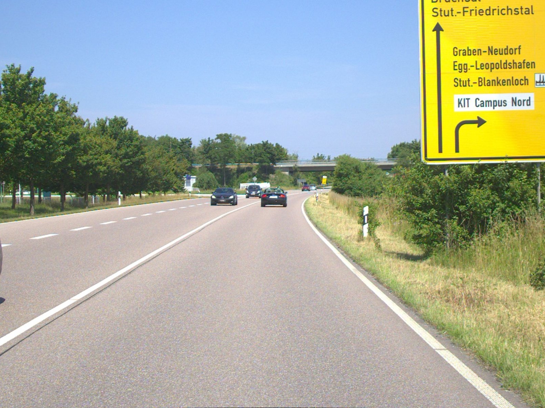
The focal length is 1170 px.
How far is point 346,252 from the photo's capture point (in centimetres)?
2578

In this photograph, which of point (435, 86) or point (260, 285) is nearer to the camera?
point (260, 285)

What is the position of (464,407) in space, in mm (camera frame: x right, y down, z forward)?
(1340, 1410, 8149)

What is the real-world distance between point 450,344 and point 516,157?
40.0 ft

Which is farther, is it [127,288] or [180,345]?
[127,288]

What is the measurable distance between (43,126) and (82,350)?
5459cm

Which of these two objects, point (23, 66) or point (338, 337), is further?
point (23, 66)

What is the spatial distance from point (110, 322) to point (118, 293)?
3.41m

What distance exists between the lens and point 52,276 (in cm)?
1868

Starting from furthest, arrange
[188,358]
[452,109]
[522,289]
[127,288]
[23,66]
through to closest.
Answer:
[23,66] > [452,109] > [127,288] > [522,289] > [188,358]

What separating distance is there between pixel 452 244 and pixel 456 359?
12.4 m

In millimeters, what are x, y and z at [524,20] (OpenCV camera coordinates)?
(4881, -3534, 22665)

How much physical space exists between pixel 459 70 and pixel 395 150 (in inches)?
78.5

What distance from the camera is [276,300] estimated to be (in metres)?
15.3

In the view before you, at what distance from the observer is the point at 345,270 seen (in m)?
20.5

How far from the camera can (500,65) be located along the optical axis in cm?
2270

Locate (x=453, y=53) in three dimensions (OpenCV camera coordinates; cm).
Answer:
(351, -291, 2273)

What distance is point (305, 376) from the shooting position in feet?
30.5

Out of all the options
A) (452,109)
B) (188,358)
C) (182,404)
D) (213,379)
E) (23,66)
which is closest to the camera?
(182,404)

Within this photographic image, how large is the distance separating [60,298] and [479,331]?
5986 mm

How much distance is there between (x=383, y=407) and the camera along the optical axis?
8.03 metres

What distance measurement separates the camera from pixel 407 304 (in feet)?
49.0

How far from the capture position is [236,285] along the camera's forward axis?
17.3m
